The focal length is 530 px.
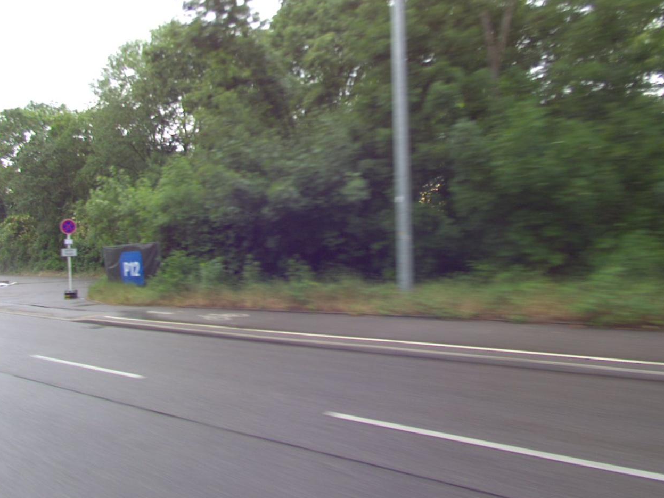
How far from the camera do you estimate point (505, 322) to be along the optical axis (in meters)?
10.4

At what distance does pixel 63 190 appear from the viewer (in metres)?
47.6

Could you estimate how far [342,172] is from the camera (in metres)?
14.3

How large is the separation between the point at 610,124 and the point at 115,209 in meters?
18.3

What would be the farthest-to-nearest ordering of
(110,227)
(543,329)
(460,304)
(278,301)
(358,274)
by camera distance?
(110,227), (358,274), (278,301), (460,304), (543,329)

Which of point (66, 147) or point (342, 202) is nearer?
point (342, 202)

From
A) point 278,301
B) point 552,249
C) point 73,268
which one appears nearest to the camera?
point 552,249

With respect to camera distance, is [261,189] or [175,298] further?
[175,298]

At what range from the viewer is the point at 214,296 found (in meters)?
14.9

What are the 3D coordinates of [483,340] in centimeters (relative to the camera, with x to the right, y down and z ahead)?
(240, 143, 883)

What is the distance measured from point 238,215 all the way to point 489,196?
24.0 ft

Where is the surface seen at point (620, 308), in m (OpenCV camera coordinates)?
(4.88, 0.98, 9.66)

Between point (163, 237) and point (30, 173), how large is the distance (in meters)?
36.3

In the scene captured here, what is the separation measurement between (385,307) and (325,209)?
3.61 m

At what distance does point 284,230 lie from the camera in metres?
15.6

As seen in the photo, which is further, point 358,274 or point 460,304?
point 358,274

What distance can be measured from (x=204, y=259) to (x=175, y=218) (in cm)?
216

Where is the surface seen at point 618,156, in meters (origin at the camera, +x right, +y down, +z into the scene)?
(5.79, -1.82, 11.57)

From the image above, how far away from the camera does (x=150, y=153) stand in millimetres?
38220

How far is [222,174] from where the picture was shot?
1379 centimetres

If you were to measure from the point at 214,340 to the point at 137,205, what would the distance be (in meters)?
12.3

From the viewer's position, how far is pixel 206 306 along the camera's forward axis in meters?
15.0

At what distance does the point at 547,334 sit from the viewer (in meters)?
9.18
